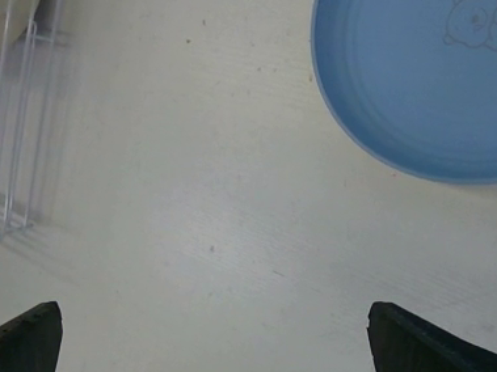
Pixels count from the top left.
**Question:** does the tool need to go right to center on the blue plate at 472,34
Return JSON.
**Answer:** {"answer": true}

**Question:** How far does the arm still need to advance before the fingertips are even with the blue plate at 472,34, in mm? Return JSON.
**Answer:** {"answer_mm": 208}

